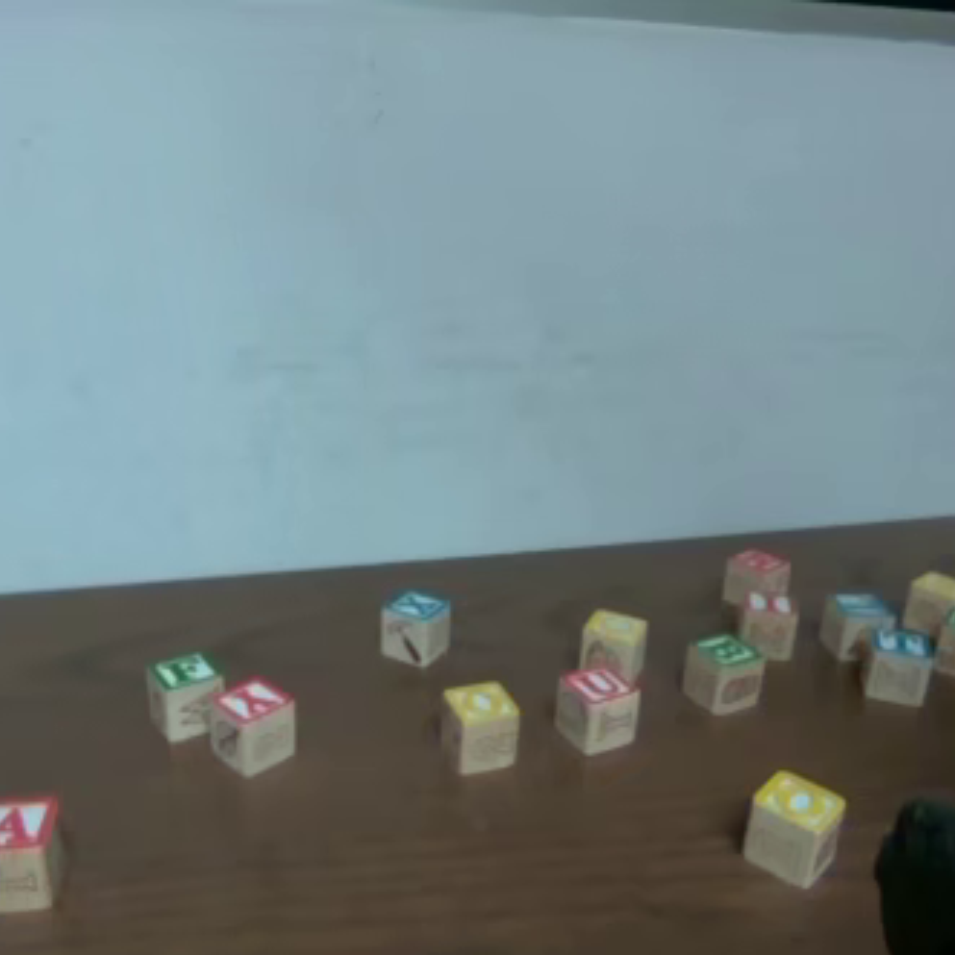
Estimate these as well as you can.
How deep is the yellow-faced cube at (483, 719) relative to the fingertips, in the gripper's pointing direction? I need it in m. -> 0.282 metres.
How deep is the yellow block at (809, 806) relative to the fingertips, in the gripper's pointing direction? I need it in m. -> 0.224 metres.
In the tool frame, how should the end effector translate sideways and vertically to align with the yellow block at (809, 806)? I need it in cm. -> 15.7 centimetres right, 20.2 centimetres down.
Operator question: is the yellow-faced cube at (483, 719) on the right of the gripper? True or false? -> True.
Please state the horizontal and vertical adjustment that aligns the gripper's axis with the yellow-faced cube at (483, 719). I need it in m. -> 0.025 metres right, 0.204 metres down.
